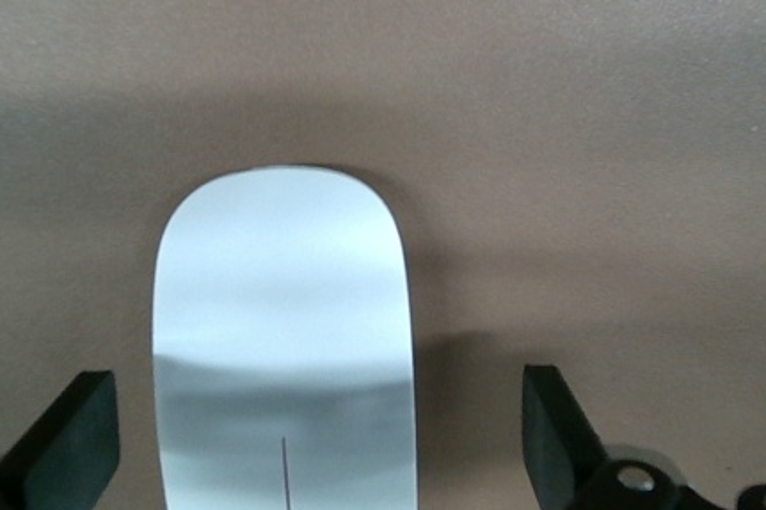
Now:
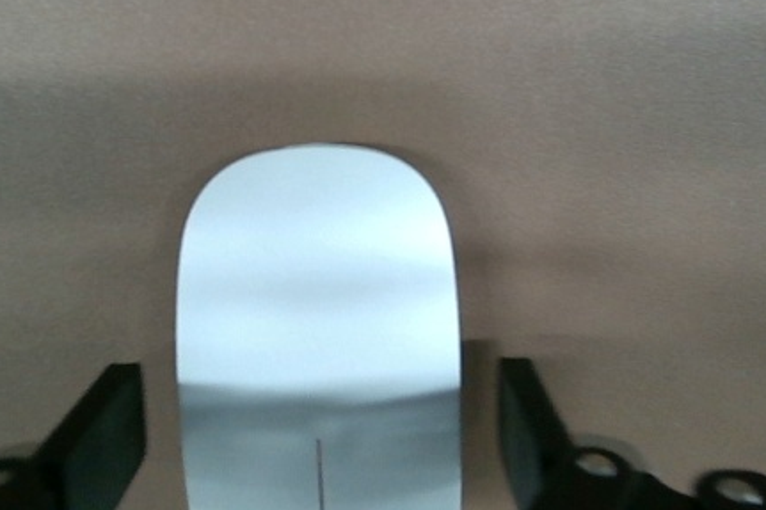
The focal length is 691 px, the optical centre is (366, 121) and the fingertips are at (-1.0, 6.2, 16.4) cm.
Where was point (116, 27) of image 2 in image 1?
[97, 60]
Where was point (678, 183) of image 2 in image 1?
[618, 197]
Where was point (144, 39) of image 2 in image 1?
[123, 72]
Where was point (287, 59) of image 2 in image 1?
[254, 87]
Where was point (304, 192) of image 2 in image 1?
[270, 210]
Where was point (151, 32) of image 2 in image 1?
[129, 65]
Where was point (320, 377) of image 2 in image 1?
[288, 373]
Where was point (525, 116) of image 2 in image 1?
[474, 136]
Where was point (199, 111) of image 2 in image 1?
[174, 136]
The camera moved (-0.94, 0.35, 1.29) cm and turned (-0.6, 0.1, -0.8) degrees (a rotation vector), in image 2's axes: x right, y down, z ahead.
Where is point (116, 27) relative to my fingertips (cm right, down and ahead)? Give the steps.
In image 1: (97, 60)
Lens distortion: small
Without the rotation = (97, 60) rotated by (0.6, -0.1, 0.8) degrees = (96, 49)
Disparity in y = 49 − 27 = 22 px
Pixels from centre = 49 − 121 = -72 px
Depth = (focal length × move down − pixels from centre × move ahead) ÷ disparity = (691 × 0.35 − (-72) × 1.29) ÷ 22 = (241.85 − (-92.88)) ÷ 22 = 334.73 ÷ 22 = 15.2 cm
Right of the camera = (x − centre x) × depth ÷ focal length = (116 − 366) × 15.2 ÷ 691 = -5.5 cm
Down from the camera = (y − centre y) × depth ÷ focal length = (27 − 121) × 15.2 ÷ 691 = -2.1 cm
Offset = (right, down, depth) − fingertips = (-5.5, -2.1, 15.2) − (-1.0, 6.2, 16.4) = (-4.5, -8.3, -1.2) cm
Between the fingers? no
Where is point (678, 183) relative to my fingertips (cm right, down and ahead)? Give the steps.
In image 1: (618, 197)
Lens distortion: small
Without the rotation = (618, 197) rotated by (0.6, -0.1, 0.8) degrees = (615, 193)
Disparity in x = 615 − 678 = -63 px
Pixels from centre = 615 − 366 = 249 px
Depth = (focal length × move right − pixels from centre × move ahead) ÷ disparity = (691 × (-0.94) − 249 × 1.29) ÷ (-63) = (-649.54 − 321.21) ÷ (-63) = -970.75 ÷ (-63) = 15.4 cm
Right of the camera = (x − centre x) × depth ÷ focal length = (678 − 366) × 15.4 ÷ 691 = 7.0 cm
Down from the camera = (y − centre y) × depth ÷ focal length = (183 − 121) × 15.4 ÷ 691 = 1.4 cm
Offset = (right, down, depth) − fingertips = (7.0, 1.4, 15.4) − (-1.0, 6.2, 16.4) = (8.0, -4.8, -1.0) cm
Between the fingers? no
